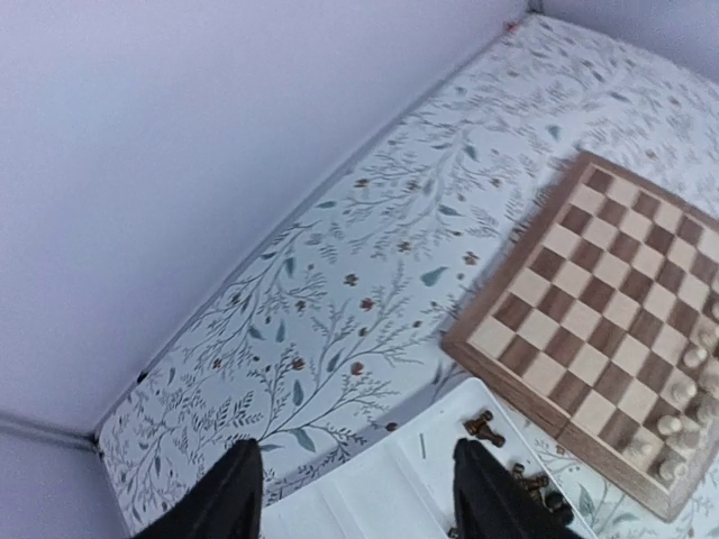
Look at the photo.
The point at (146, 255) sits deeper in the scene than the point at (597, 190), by 97 millimetres.
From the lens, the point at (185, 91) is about 371 millimetres away.
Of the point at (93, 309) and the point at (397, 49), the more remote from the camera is the point at (397, 49).
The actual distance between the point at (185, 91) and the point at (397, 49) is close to 309 millimetres.
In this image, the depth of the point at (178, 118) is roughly 384 millimetres.
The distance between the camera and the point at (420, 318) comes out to 401 millimetres.
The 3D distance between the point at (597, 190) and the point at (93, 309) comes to 641 millimetres.
